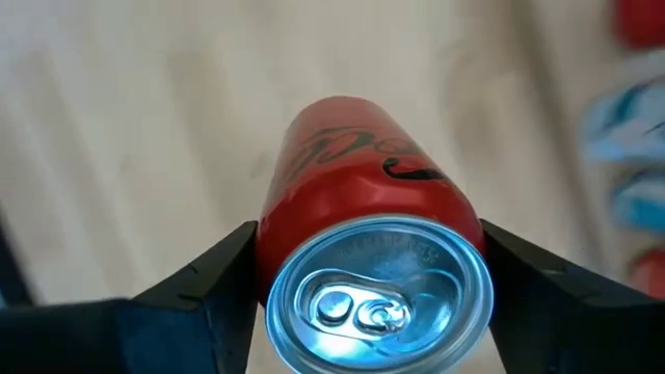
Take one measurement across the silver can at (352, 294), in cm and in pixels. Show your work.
Real span ≈ 5.2 cm
Endpoints: (269, 295), (492, 293)
Span in pixels = √((492 - 269)² + (295 - 293)²) = 223 px
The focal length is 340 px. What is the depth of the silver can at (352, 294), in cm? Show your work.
Depth = focal length × real span / span in pixels = 340 × 5.2 / 223 = 7.9 cm
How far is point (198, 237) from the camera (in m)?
0.32
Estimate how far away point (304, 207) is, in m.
0.07
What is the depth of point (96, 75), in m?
0.30
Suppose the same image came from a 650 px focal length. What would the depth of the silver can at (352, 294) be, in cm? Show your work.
Depth = focal length × real span / span in pixels = 650 × 5.2 / 223 = 15.2 cm
